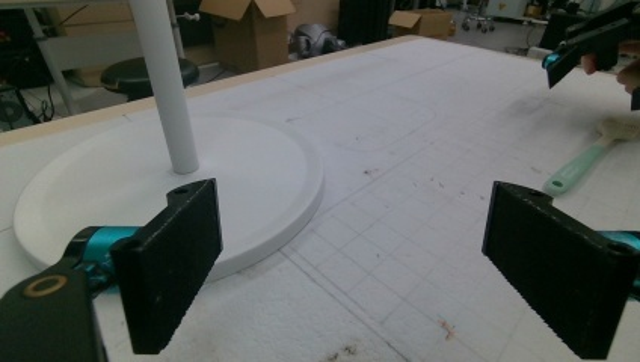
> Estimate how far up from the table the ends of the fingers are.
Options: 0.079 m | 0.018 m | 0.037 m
0.079 m
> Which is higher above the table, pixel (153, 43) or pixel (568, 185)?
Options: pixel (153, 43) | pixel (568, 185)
pixel (153, 43)
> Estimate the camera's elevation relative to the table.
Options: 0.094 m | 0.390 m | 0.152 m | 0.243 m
0.152 m
